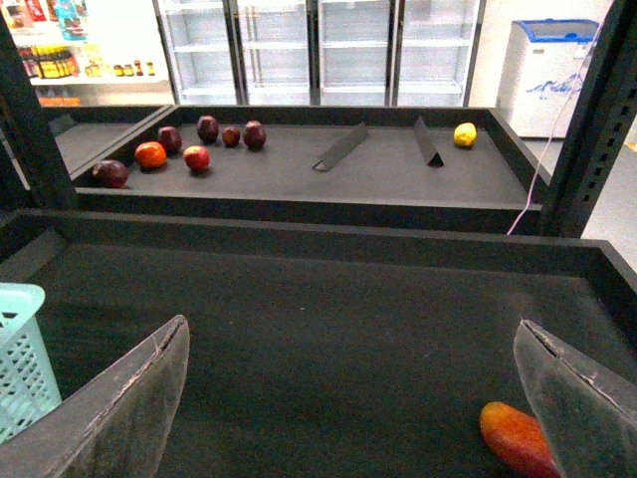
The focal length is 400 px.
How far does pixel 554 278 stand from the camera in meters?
0.75

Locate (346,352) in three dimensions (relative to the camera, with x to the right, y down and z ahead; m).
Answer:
(0.043, 0.167, 0.612)

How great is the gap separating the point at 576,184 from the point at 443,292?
30.1cm

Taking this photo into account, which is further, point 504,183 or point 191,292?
point 504,183

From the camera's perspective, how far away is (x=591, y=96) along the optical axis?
0.63 metres

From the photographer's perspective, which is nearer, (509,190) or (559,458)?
(559,458)

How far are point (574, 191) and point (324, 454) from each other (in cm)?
61.2

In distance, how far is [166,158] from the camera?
127.0 centimetres

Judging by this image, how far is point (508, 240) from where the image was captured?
0.74m

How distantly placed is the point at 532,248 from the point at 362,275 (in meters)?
0.32

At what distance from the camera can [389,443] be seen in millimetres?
488

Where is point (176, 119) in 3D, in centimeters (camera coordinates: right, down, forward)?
(-54.4, -47.8, 151.0)

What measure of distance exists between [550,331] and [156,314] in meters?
0.66

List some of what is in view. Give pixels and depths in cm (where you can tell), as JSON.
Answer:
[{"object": "apple", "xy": [197, 158], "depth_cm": 116.1}, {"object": "orange-red fruit", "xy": [513, 438]}]

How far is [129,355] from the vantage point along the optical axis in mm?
80

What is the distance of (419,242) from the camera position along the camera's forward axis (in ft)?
2.49

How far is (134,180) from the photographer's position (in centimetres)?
113.6

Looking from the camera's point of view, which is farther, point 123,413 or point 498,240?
point 498,240
